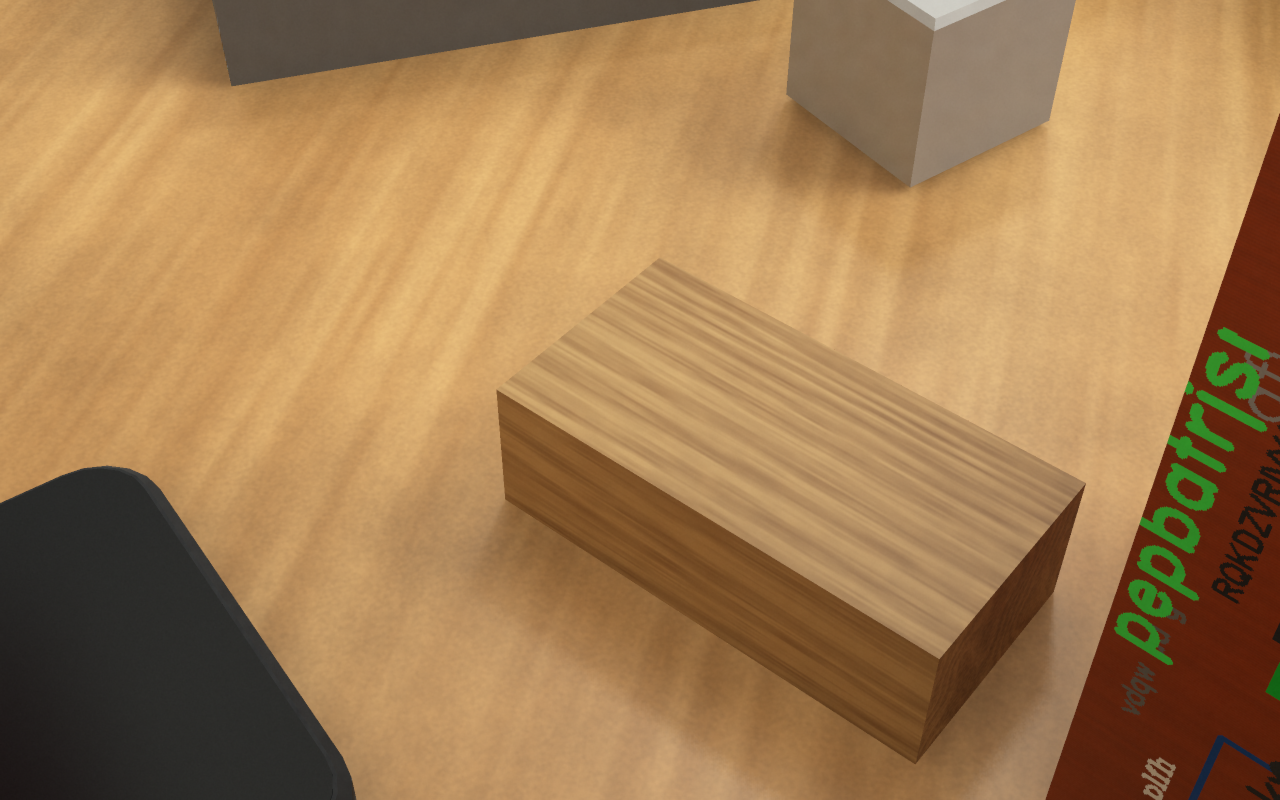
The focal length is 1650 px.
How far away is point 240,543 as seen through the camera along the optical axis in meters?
0.223

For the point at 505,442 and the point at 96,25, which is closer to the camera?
the point at 505,442

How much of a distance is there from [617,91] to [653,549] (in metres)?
0.114

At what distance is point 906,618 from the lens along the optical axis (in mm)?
188

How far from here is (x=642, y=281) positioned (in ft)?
0.748

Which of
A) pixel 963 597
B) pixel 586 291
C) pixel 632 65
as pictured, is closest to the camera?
pixel 963 597

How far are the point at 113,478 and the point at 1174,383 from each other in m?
0.152

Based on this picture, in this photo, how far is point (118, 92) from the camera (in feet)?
0.971

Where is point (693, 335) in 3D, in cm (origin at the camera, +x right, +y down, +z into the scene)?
(0.7, -0.9, 22.0)

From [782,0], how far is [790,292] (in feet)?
0.278

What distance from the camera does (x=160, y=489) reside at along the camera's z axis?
221 millimetres

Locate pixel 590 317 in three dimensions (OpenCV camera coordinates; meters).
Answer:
(-0.007, -0.011, 0.223)

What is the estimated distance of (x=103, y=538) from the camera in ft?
0.697

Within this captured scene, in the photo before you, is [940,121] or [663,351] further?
[940,121]

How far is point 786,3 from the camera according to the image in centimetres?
31.8

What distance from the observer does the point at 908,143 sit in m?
0.271

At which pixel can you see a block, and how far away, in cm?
(788, 500), 20.0 cm

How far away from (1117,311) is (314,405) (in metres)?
0.124
